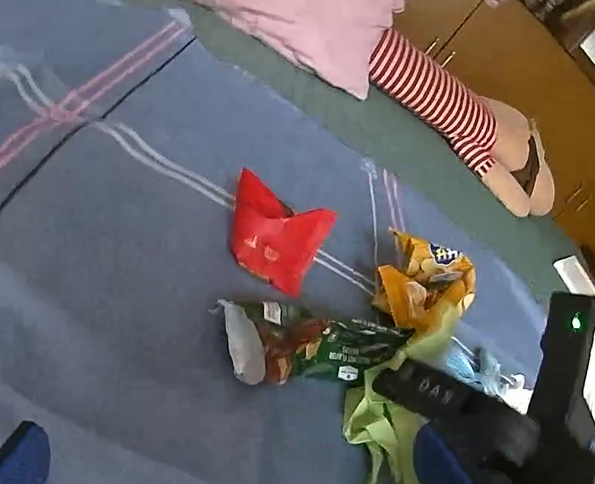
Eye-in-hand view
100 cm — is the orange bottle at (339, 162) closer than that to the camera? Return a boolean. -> Orange bottle not found
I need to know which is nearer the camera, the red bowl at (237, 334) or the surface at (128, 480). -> Red bowl not visible
